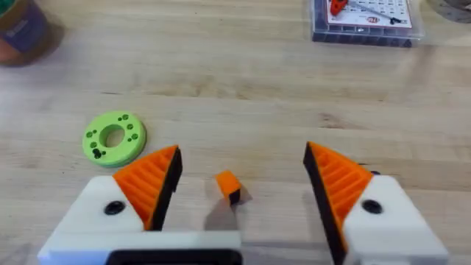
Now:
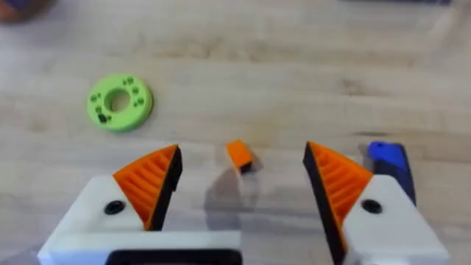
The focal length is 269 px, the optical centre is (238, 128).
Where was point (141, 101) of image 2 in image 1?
[135, 136]
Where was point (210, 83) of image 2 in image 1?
[200, 119]
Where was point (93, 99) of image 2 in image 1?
[88, 136]
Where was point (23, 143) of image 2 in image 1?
[17, 179]
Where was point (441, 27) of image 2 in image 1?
[407, 67]
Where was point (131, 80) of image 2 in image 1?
[126, 117]
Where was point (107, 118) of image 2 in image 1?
[101, 154]
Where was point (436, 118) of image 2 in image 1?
[409, 147]
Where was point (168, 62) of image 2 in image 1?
[160, 100]
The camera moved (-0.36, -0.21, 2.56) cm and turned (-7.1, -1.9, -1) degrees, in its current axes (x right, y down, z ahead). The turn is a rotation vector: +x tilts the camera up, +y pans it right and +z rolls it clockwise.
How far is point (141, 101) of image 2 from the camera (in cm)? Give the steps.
In image 1: (135, 136)
Lens distortion: small
With the camera's turn undone = (135, 136) rotated by (7.1, 1.9, 1) degrees = (145, 101)
Disparity in x = 145 - 141 = 4 px, too small to triangulate
Depth by eye ≈ 39.0 cm
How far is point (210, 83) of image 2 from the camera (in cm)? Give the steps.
In image 1: (200, 119)
Lens distortion: small
With the camera's turn undone = (200, 119) rotated by (7.1, 1.9, 1) degrees = (209, 85)
Disparity in y = 85 - 83 = 2 px, too small to triangulate
Depth by eye ≈ 41.2 cm
